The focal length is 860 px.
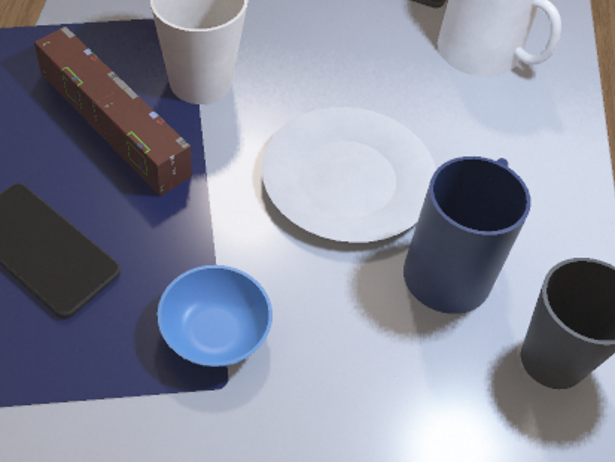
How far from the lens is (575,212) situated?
32.03 inches

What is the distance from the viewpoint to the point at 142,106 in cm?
78.6

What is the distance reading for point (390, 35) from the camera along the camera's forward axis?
3.068 ft

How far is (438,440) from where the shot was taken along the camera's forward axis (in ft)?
2.21

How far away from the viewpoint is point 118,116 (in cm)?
77.6

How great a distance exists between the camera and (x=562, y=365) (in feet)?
2.19

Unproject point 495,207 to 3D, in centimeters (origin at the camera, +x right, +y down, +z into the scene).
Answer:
(15.1, -1.9, 72.0)

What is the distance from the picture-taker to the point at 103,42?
2.938 feet

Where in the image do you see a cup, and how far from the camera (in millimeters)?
(206, 49), 783 millimeters

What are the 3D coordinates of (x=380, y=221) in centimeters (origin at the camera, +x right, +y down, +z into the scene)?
(6.4, -0.9, 77.6)

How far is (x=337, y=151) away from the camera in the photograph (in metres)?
0.83

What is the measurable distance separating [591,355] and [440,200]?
0.17 m

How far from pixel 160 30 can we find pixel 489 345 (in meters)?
0.40

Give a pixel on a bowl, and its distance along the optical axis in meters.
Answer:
[215,315], 0.712 meters
